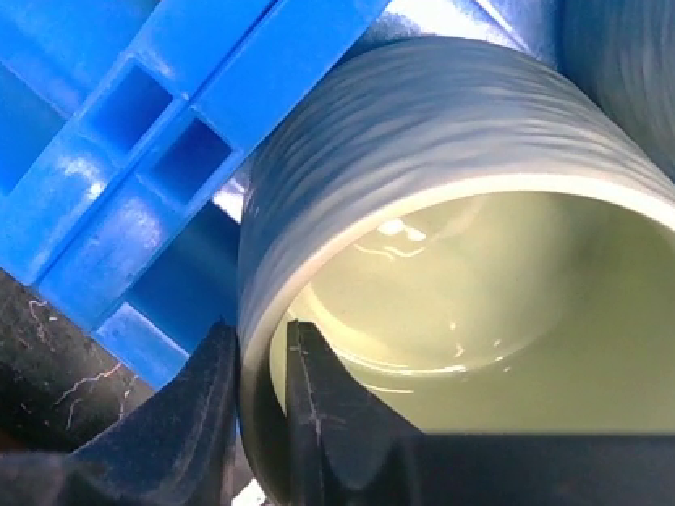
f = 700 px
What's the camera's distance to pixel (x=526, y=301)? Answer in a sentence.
Measured from the camera, pixel (x=526, y=301) is 19.4 cm away.
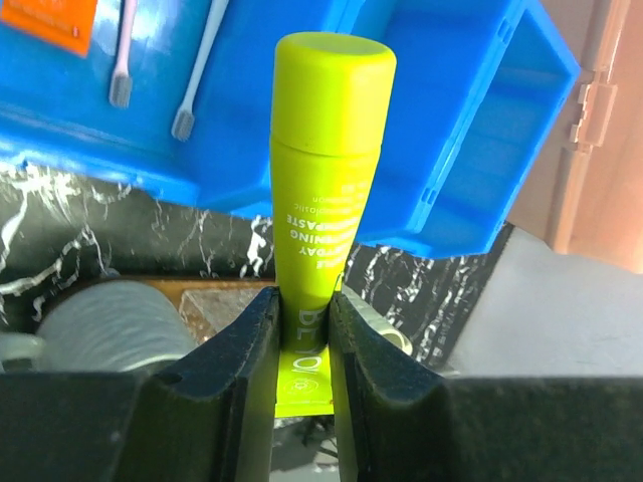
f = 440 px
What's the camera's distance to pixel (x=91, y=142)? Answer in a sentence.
Measured from the camera, pixel (x=91, y=142) is 26.3 cm away.
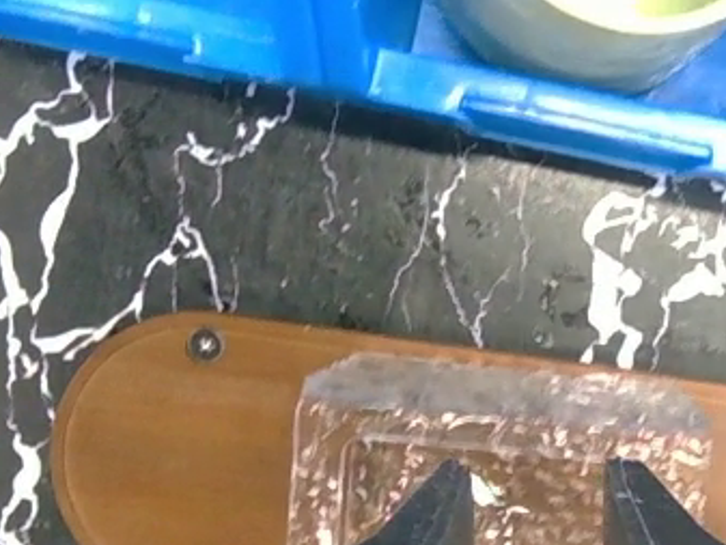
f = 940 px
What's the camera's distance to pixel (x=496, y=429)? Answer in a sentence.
Measured from the camera, pixel (x=496, y=429) is 22.0 cm away.
